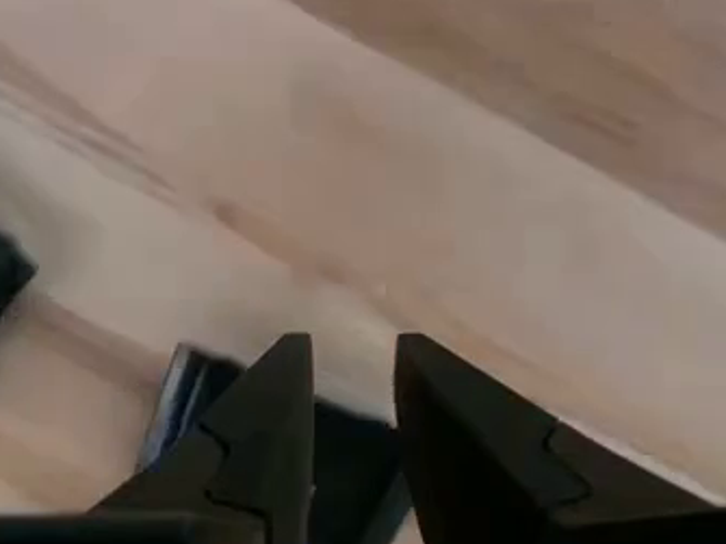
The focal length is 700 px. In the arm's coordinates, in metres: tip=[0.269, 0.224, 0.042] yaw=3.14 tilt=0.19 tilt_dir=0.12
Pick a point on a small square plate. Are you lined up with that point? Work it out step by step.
Small square plate: at (334, 477)
Going straight down, the gripper lands at: (379, 241)
Gap right in the image ≈ -0.008 m
Gap up in the image ≈ -0.059 m
Image right, in the arm's axes = (cos(yaw), sin(yaw)) = (cos(3.14), sin(3.14)) = (-1.000, 0.002)
Image up, in the arm's axes = (-sin(yaw), cos(yaw)) = (-0.002, -1.000)
Move = gap right · image right + gap up · image up = -0.008 · (-1.000, 0.002) + (-0.059) · (-0.002, -1.000) = (0.008, 0.059) m
Goal = tip + move = (0.269, 0.224) + (0.008, 0.059) = (0.277, 0.283) m
Length of the move = √(0.008² + 0.059²) = 0.060 m
Lined up (within 0.02 m)? 0.060 ≥ 0.02, so no
